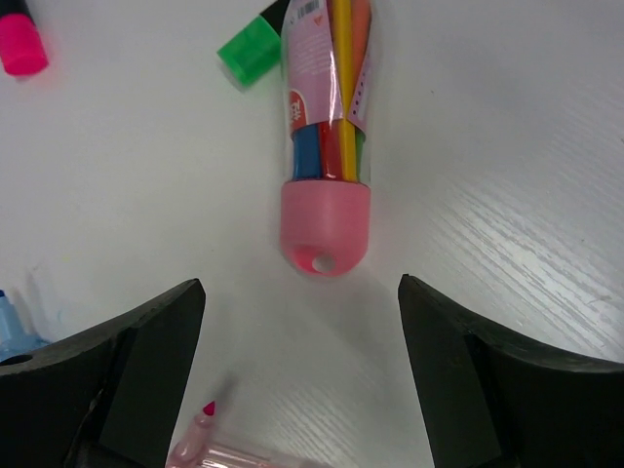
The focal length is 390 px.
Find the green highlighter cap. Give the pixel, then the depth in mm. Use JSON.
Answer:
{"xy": [249, 44], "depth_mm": 202}

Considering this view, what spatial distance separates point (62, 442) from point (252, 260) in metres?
0.142

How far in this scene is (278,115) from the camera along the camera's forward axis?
0.213 metres

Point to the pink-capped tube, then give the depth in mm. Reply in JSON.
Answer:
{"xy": [326, 145], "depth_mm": 165}

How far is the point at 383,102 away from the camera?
0.656 feet

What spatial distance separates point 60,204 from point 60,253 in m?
0.032

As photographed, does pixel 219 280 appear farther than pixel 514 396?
Yes

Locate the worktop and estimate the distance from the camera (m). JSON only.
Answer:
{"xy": [507, 196], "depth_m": 0.181}

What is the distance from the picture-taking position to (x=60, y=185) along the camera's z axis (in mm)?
244

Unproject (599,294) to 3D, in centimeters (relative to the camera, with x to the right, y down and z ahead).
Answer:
(12.6, 2.6, 16.8)

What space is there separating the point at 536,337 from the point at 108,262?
0.233 meters

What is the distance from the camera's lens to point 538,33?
0.185 m

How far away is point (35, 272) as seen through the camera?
24.2 cm

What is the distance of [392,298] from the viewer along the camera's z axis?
189mm

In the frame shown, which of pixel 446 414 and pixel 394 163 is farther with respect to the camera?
pixel 394 163

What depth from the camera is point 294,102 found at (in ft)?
0.565

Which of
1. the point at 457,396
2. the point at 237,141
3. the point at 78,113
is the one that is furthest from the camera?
the point at 78,113

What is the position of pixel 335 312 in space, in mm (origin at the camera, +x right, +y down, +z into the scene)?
(11, 38, 194)

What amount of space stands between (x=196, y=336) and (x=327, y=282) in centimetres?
7.5

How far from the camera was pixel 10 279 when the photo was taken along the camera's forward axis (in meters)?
0.246
